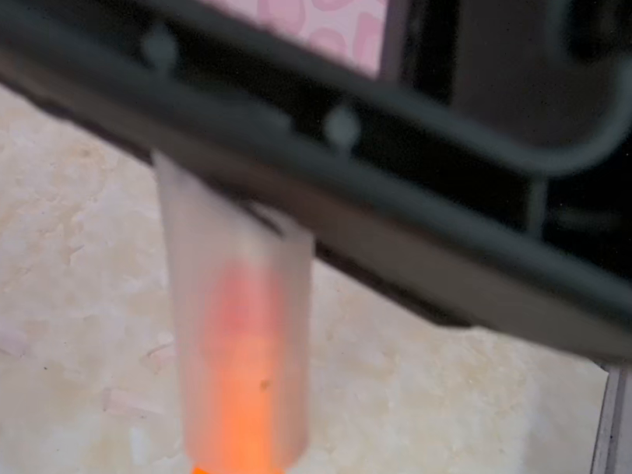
[request] Check if pixel (498, 468) is closer to camera than pixel (60, 280).
1. No
2. Yes
[reply] 1. No
[request] How long would a straight line from pixel (119, 440) to pixel (60, 280) be?
1. 9 cm
2. 13 cm
3. 19 cm
[reply] 2. 13 cm
[request] Tell me the distance from the viewpoint to pixel (528, 440).
1. 11 cm
2. 48 cm
3. 23 cm
4. 5 cm
[reply] 2. 48 cm
[request] How far does pixel (391, 15) lie from the point of view of this shot?
1. 8 cm
2. 4 cm
[reply] 1. 8 cm
[request] Straight-line distance, pixel (528, 440) to pixel (391, 15)?
1. 24 cm
2. 48 cm
[reply] 2. 48 cm
[request] Which lies at a shorter distance from the camera: pixel (504, 448) or pixel (40, 227)?
1. pixel (504, 448)
2. pixel (40, 227)
[reply] 2. pixel (40, 227)
[request] i need the depth for pixel (119, 440)
1. 45 cm
2. 30 cm
[reply] 2. 30 cm
